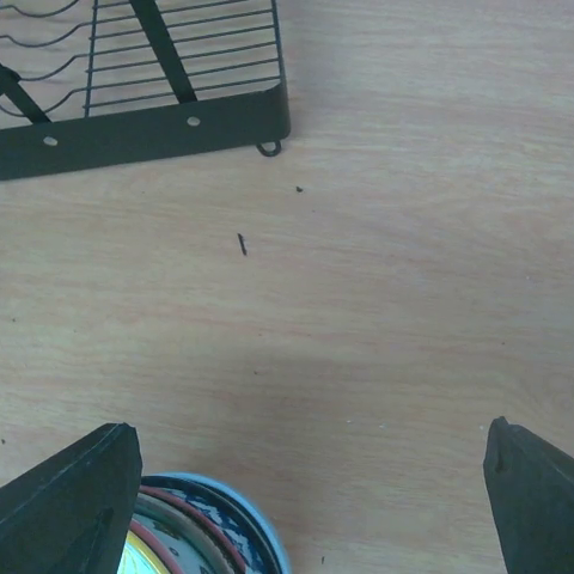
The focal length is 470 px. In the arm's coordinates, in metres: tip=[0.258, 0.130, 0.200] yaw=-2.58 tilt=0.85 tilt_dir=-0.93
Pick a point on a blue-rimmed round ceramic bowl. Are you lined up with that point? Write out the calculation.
Blue-rimmed round ceramic bowl: pixel (244, 525)
Spot straight below the gripper: (341, 468)
Error right in the image ≈ -0.038 m
Error up in the image ≈ -0.025 m
Image right, in the arm's axes = (cos(yaw), sin(yaw)) = (cos(-2.58), sin(-2.58)) = (-0.846, -0.533)
Image up, in the arm's axes = (-sin(yaw), cos(yaw)) = (0.533, -0.846)
Move = error right × image right + error up × image up = -0.038 × (-0.846, -0.533) + (-0.025) × (0.533, -0.846) = (0.019, 0.041) m
New position = tip + move = (0.258, 0.130) + (0.019, 0.041) = (0.277, 0.171) m
Distance to move = √(0.019² + 0.041²) = 0.045 m
Lined up (within 0.02 m)? 0.045 ≥ 0.02, so no
